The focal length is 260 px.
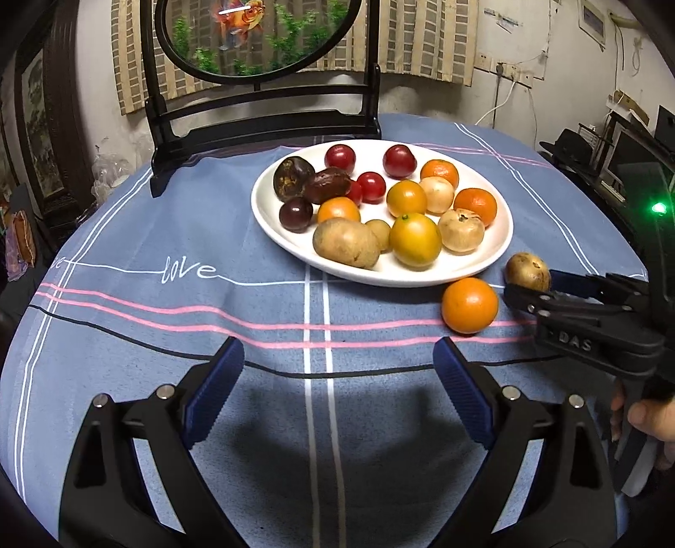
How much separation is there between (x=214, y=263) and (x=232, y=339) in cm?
11.7

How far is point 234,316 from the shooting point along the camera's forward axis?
166 millimetres

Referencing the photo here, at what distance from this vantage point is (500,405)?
2.51 inches

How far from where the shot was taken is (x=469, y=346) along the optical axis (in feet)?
0.50

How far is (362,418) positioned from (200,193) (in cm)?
30.7

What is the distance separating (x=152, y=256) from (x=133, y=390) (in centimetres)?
13.9

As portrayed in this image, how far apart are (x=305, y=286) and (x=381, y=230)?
0.07 metres

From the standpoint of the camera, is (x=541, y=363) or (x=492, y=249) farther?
(x=492, y=249)

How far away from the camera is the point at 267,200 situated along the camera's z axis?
0.23 metres

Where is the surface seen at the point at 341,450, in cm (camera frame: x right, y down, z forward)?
(0.2, 9.8, 11.3)

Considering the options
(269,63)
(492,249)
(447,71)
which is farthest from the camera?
(447,71)

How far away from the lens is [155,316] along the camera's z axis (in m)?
0.17

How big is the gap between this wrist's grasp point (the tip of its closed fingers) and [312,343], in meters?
0.03

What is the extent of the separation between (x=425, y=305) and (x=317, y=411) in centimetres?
10.4

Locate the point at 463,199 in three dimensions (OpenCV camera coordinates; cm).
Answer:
(11.8, -6.4, 21.6)

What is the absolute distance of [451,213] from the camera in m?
0.20

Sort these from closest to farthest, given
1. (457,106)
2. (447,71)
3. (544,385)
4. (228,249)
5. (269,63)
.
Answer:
1. (544,385)
2. (228,249)
3. (269,63)
4. (447,71)
5. (457,106)

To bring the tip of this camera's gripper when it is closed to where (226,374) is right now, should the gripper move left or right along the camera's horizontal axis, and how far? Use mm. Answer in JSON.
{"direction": "left", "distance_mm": 44}

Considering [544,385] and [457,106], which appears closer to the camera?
[544,385]

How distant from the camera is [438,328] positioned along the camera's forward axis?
6.52 inches

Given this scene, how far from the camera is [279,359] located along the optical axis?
5.92 inches

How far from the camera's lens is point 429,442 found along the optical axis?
0.373 ft

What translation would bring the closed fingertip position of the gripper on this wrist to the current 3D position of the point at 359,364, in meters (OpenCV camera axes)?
(0.014, 0.023, 0.017)

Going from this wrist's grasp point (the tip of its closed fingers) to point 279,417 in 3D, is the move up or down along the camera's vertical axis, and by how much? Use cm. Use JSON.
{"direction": "down", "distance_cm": 4.9}

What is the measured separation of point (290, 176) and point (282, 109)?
2.821 feet

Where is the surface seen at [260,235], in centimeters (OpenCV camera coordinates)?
(-7.1, -3.0, 23.3)

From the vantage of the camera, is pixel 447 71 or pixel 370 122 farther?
pixel 447 71
